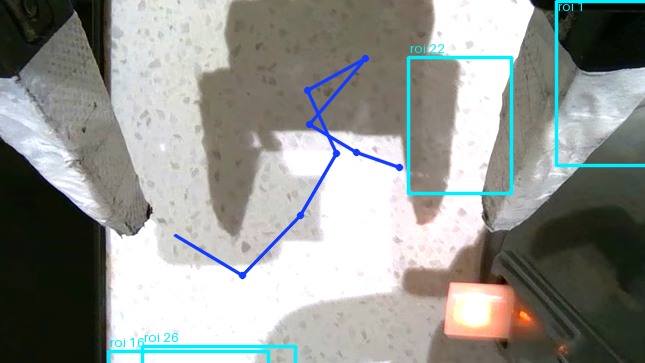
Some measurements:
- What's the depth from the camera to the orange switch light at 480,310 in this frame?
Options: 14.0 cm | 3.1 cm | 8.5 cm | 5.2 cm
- 14.0 cm
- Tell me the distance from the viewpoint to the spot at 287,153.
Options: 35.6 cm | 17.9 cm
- 17.9 cm
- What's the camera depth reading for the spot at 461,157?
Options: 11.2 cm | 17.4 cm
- 17.4 cm
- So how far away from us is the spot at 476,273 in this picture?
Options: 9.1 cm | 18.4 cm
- 18.4 cm
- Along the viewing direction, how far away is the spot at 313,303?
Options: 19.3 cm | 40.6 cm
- 19.3 cm
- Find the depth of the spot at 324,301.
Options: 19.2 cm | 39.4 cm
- 19.2 cm
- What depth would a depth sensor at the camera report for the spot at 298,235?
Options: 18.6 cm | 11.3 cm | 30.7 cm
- 18.6 cm
